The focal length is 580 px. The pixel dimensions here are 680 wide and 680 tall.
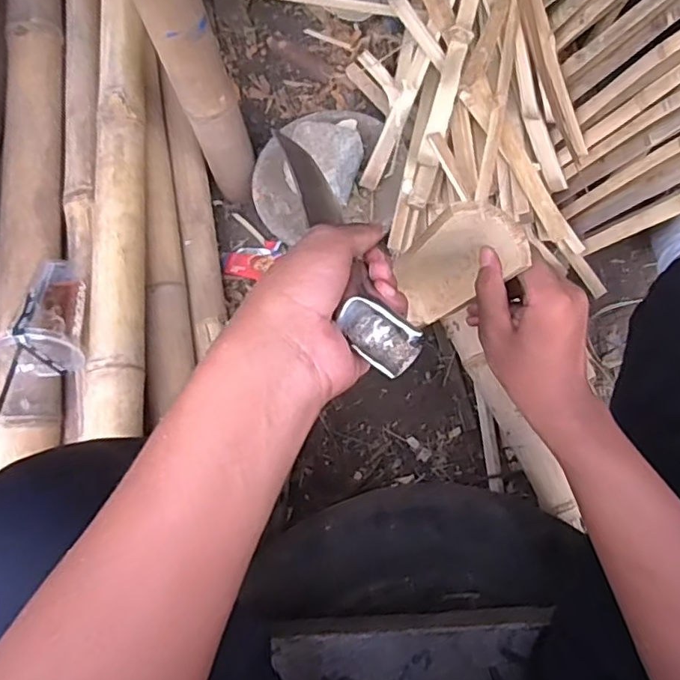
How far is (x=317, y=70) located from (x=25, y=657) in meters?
0.98

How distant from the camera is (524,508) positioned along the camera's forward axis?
626 millimetres

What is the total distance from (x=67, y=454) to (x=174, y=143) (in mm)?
684

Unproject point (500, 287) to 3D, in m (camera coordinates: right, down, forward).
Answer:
(0.118, -0.038, 0.401)

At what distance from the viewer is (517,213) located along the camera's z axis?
2.710 ft

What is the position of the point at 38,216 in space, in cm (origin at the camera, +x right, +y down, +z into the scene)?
(-38.8, -16.8, 81.3)

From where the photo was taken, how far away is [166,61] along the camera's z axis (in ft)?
2.34

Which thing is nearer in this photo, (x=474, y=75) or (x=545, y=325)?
(x=545, y=325)

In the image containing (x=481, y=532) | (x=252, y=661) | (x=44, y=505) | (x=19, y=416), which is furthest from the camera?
(x=19, y=416)

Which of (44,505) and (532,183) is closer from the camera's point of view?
(44,505)

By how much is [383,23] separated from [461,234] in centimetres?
77.8

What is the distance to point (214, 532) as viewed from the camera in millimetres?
271

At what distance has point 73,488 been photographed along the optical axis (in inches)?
14.79

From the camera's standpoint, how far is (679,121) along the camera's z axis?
2.206ft

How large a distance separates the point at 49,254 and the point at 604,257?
2.626 ft

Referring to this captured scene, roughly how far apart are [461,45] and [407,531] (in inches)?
27.33

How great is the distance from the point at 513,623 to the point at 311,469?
39.3 centimetres

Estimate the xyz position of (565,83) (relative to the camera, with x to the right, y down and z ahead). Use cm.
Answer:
(34.2, -38.5, 80.4)

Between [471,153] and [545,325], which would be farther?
[471,153]

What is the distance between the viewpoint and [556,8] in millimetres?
816

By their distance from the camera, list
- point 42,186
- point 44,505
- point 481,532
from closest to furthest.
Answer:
point 44,505, point 481,532, point 42,186

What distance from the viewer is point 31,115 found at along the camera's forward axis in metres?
0.85

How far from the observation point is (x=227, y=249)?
3.143ft
